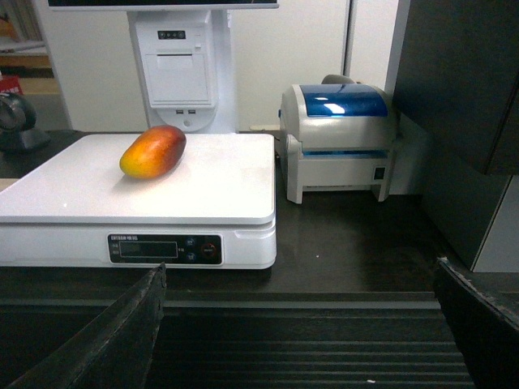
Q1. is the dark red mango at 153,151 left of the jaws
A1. yes

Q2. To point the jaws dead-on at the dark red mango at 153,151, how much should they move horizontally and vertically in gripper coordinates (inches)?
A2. 6.3 inches left, 3.4 inches down

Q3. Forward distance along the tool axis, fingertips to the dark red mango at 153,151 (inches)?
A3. 12.5 inches

